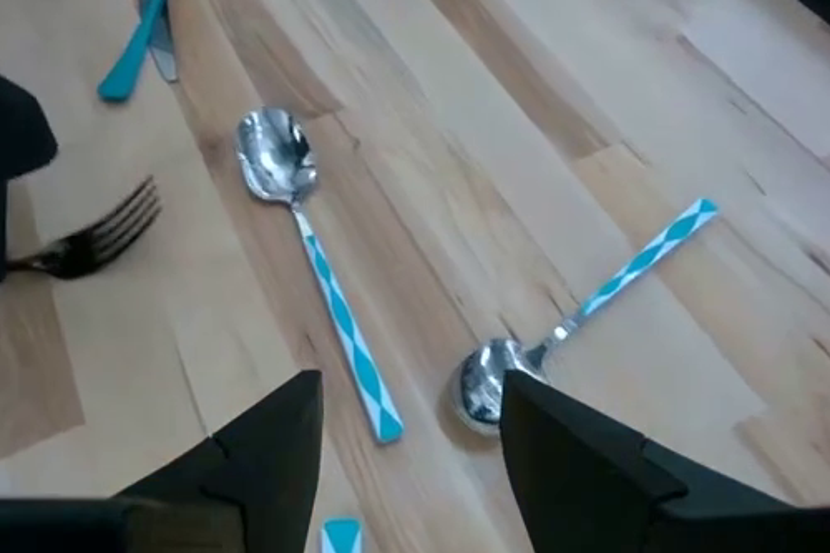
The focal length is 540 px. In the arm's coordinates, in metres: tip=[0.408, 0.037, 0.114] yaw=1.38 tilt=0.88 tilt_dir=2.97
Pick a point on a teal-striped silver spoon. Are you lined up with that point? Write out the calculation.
Teal-striped silver spoon: at (316, 264)
Spot straight below the gripper: (399, 493)
Gap right in the image ≈ -0.036 m
Gap up in the image ≈ 0.097 m
Image right, in the arm's axes = (cos(yaw), sin(yaw)) = (cos(1.38), sin(1.38)) = (0.190, 0.982)
Image up, in the arm's axes = (-sin(yaw), cos(yaw)) = (-0.982, 0.190)
Move = gap right × image right + gap up × image up = -0.036 × (0.190, 0.982) + 0.097 × (-0.982, 0.190) = (-0.102, -0.017) m
Target = tip + move = (0.408, 0.037) + (-0.102, -0.017) = (0.306, 0.020) m
Distance to move = √((-0.102)² + (-0.017)²) = 0.103 m
Lined up (within 0.02 m)? 0.103 ≥ 0.02, so no
